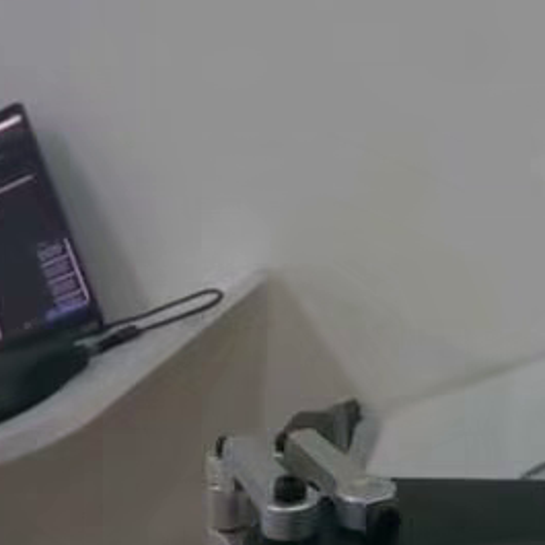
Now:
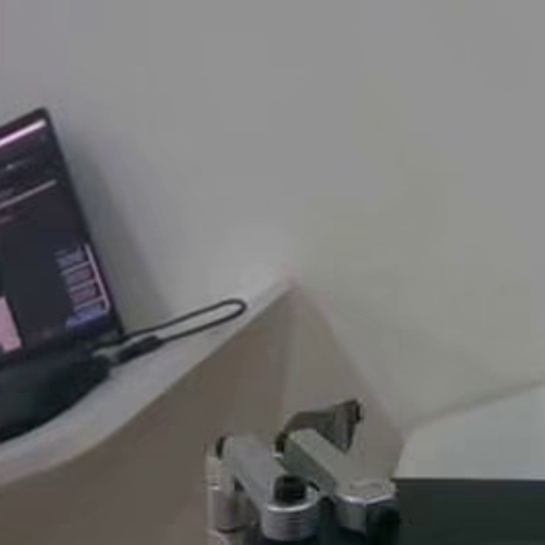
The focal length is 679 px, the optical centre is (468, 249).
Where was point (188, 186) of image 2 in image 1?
[165, 179]
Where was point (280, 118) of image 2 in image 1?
[255, 111]
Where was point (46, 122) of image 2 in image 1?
[21, 117]
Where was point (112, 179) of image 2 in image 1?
[89, 173]
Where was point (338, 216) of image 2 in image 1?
[313, 207]
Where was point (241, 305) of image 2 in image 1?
[218, 294]
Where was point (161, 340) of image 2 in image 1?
[140, 329]
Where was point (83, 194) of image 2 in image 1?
[60, 188]
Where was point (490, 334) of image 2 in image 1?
[462, 320]
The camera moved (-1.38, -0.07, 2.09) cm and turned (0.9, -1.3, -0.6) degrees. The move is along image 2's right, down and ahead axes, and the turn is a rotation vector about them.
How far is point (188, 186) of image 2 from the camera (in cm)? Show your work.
Same point in image 1: (165, 179)
Lens distortion: small
With the camera's turn undone = (165, 179) rotated by (-0.9, 1.3, 0.6) degrees = (184, 187)
Disparity in x = 184 - 188 = -4 px, too small to triangulate
Estimated depth ≈ 72.7 cm
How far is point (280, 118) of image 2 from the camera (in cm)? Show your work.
Same point in image 1: (255, 111)
Lens distortion: small
With the camera's turn undone = (255, 111) rotated by (-0.9, 1.3, 0.6) degrees = (274, 121)
Disparity in x = 274 - 280 = -6 px, too small to triangulate
Estimated depth ≈ 69.4 cm
